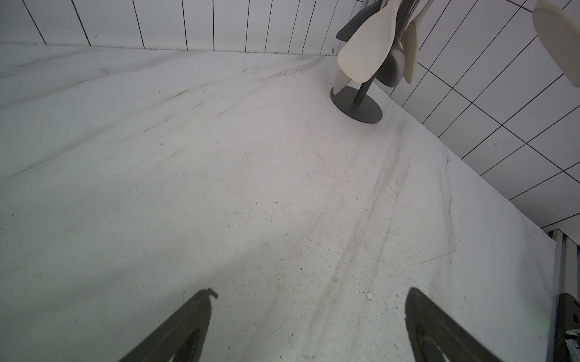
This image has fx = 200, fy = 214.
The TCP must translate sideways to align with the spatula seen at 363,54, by 12.0 cm to the right.
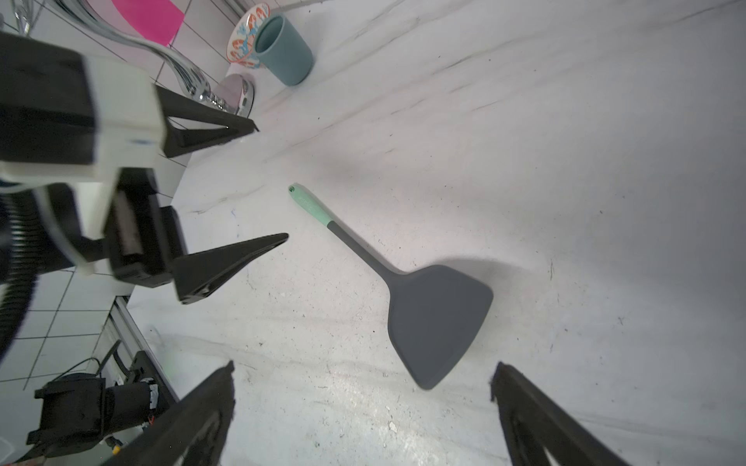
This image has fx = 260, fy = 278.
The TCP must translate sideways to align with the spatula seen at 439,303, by 7.2 cm to the right.
